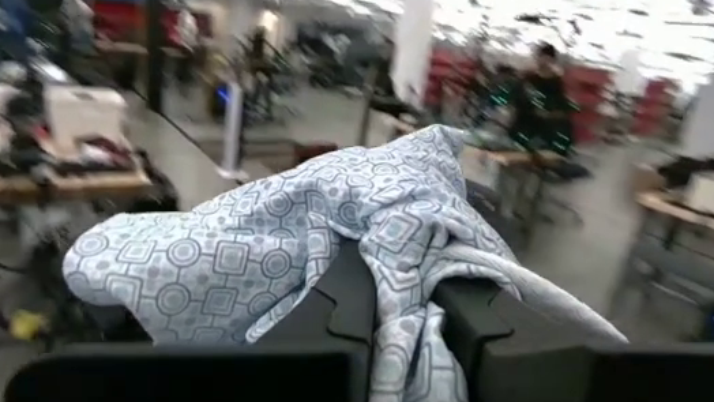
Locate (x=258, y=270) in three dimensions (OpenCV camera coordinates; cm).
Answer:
(-2.4, 1.7, 10.7)

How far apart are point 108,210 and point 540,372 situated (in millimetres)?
1795

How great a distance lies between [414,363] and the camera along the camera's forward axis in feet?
0.241

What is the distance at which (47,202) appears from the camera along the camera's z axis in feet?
4.805

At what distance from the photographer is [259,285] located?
4.21 inches

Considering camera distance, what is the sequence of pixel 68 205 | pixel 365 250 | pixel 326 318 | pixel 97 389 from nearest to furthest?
1. pixel 97 389
2. pixel 326 318
3. pixel 365 250
4. pixel 68 205

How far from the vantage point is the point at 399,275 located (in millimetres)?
82

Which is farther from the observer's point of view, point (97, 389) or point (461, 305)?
point (461, 305)

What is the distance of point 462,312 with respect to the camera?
68mm

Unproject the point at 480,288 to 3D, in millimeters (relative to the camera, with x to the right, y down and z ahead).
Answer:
(21, 15, 77)

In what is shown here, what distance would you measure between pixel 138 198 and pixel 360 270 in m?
1.745

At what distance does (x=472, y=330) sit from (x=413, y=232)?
0.097 ft

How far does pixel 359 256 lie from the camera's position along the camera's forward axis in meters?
0.091

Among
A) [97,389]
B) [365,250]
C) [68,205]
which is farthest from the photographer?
[68,205]

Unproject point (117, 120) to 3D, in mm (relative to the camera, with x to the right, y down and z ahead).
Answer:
(-1007, -339, 1799)

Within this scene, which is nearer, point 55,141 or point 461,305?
point 461,305

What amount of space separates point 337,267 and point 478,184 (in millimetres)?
3448

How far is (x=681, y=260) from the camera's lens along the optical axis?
273.9 cm

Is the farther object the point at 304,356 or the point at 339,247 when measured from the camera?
the point at 339,247

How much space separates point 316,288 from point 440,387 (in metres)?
0.026

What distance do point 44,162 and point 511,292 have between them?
1.817m

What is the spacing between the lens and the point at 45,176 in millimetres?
1461

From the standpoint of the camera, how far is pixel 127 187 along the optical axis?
157.8cm
